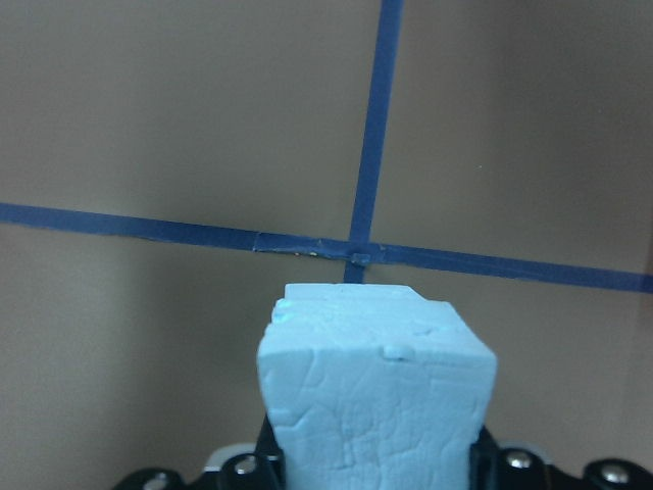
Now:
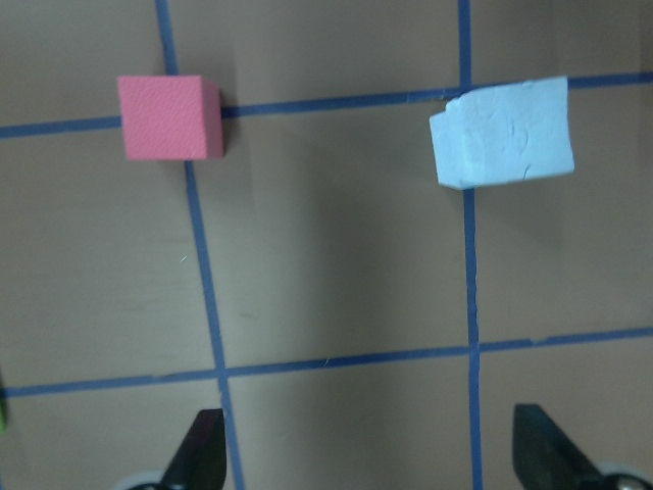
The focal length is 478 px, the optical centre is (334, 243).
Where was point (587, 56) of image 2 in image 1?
[553, 233]
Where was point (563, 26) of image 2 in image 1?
[523, 179]
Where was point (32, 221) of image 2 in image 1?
out of view
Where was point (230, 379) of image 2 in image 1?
out of view
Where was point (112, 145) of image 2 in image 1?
out of view
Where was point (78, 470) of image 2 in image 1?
out of view
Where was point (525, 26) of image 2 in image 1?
[464, 168]
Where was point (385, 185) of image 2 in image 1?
[198, 378]
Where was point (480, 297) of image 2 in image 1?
out of view
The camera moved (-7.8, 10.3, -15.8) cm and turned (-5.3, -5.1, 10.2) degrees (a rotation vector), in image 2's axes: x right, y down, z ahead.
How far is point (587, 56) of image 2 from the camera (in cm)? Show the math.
In image 1: (553, 233)
Lens distortion: small
Corrected for the turn = (553, 233) rotated by (5.3, 5.1, -10.2) degrees = (600, 142)
Parallax in y = 142 − 56 = 86 px
Pixels from centre = 142 − 243 = -101 px
Depth = (focal length × move down − pixels from centre × move ahead) ÷ parallax = (478 × 10.3 − (-101) × (-15.8)) ÷ 86 = (4923.4 − 1595.8) ÷ 86 = 3327.6 ÷ 86 = 38.7 cm
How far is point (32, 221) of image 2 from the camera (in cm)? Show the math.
In image 1: out of view, so can't triangulate
Depth by eye ≈ 40.4 cm
